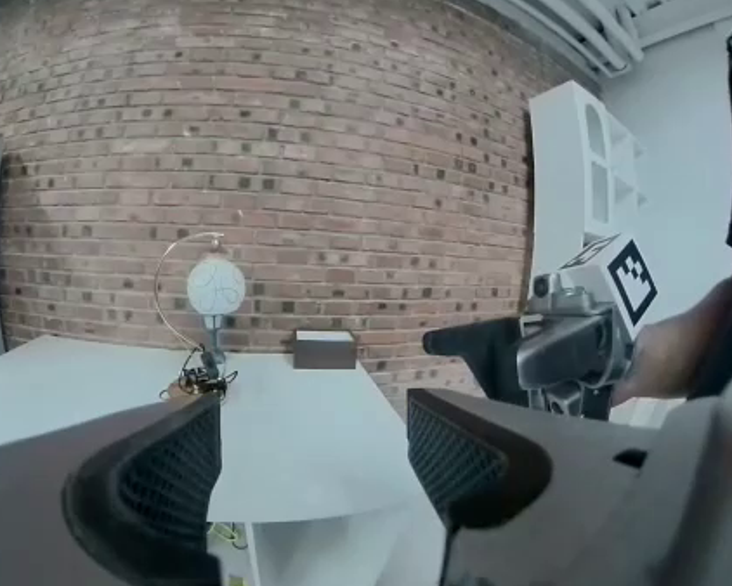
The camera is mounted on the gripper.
The distance from the camera to the spot at pixel <437, 104> is 92.1 cm.
The distance from the camera to the spot at pixel <288, 94> is 71.8 cm.
The distance from the camera to the spot at pixel <415, 78> is 86.7 cm.
The distance from the camera to the spot at pixel <127, 332> is 67.5 cm.
The distance from the camera to the spot at pixel <162, 247> is 67.4 cm.
The distance from the camera to the spot at pixel <165, 129> is 59.4 cm.
